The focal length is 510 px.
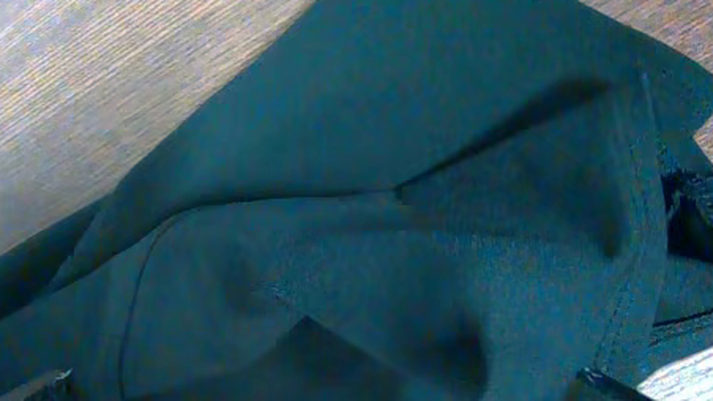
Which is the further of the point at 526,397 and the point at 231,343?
the point at 231,343

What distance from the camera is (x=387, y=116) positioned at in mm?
181

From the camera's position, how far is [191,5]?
216 millimetres

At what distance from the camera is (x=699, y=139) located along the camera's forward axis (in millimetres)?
164

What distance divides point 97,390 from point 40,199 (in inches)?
3.42

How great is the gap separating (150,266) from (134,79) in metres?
0.086

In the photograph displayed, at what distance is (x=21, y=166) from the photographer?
215 millimetres

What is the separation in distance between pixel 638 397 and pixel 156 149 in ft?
0.585

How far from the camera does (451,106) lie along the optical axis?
177 mm

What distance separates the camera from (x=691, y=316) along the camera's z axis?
0.479 ft

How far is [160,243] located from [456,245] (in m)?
0.103

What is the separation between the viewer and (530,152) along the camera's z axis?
164mm

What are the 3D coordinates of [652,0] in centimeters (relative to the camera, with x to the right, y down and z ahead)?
(9.8, -6.6, 17.7)

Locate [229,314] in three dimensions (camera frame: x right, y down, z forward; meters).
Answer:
(-0.042, 0.038, 0.168)

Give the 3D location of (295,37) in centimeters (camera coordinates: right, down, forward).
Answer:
(-2.4, -6.3, 19.8)

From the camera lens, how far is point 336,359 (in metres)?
0.162

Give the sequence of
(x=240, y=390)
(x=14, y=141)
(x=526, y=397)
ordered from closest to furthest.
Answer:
(x=526, y=397)
(x=240, y=390)
(x=14, y=141)

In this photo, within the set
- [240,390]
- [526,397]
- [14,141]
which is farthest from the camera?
[14,141]

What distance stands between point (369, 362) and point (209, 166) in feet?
0.299

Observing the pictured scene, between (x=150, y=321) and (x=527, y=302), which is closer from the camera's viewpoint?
(x=527, y=302)

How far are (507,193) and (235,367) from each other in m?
0.104

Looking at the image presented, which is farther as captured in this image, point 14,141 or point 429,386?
point 14,141

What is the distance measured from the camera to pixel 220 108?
0.197m
